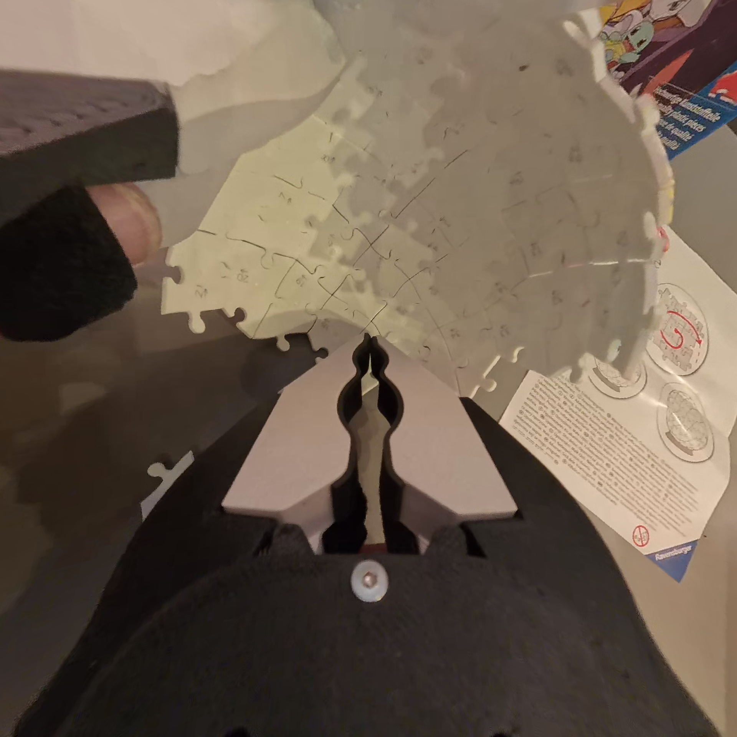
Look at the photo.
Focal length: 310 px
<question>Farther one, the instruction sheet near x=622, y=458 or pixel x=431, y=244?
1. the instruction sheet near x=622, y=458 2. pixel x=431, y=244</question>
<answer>1</answer>
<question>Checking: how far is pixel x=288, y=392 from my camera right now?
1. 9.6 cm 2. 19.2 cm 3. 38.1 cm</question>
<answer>1</answer>
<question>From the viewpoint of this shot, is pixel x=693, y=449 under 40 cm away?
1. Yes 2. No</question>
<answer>1</answer>
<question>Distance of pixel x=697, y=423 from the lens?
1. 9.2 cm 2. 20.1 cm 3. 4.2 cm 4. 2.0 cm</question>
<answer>2</answer>
